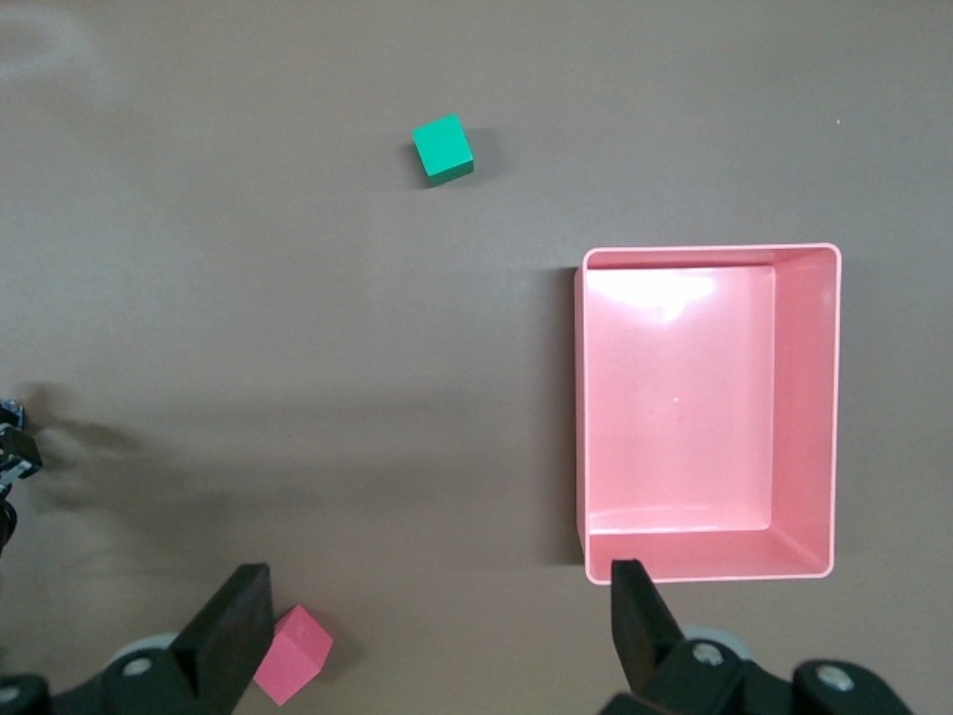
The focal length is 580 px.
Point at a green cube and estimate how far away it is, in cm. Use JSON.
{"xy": [444, 152], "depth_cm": 57.8}
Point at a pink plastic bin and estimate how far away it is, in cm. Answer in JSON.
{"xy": [706, 346], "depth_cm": 63.7}
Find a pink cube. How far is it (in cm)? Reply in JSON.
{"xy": [300, 648], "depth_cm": 60.2}
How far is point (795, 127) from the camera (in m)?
0.62
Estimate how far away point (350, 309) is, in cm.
63.5
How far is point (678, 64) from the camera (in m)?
0.61
